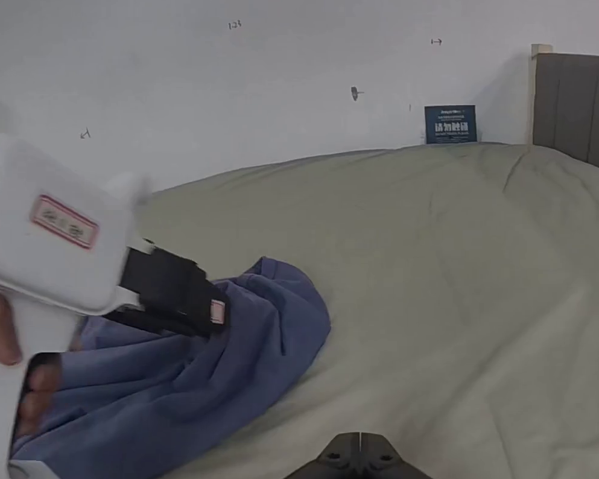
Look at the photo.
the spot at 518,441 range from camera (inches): 7
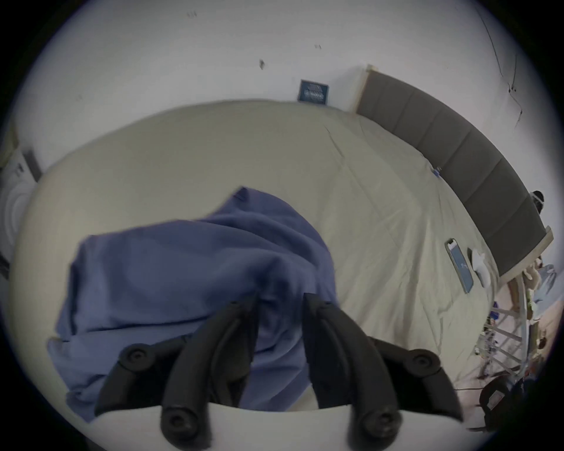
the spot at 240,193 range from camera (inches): 9
